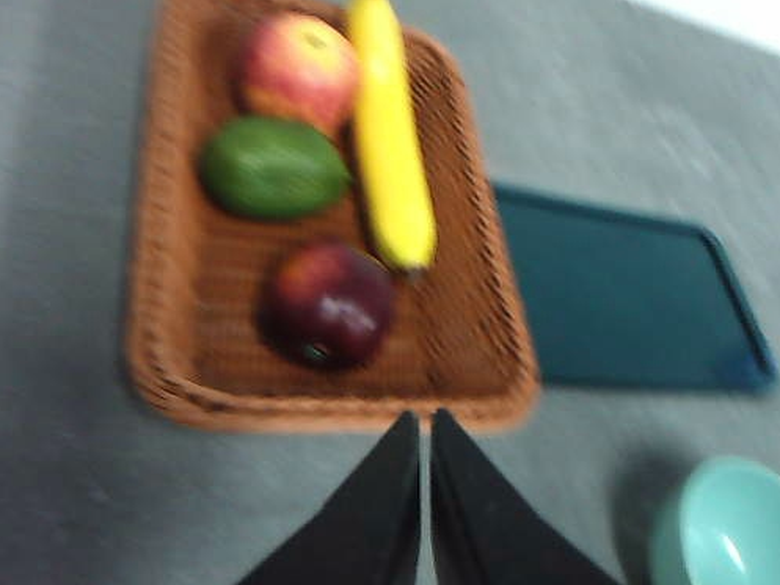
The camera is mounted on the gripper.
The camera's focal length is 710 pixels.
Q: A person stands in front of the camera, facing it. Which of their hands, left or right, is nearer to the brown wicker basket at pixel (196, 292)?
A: Right.
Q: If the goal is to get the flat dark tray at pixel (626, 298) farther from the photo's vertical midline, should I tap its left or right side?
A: Left.
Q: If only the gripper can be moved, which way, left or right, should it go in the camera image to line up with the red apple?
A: Left.
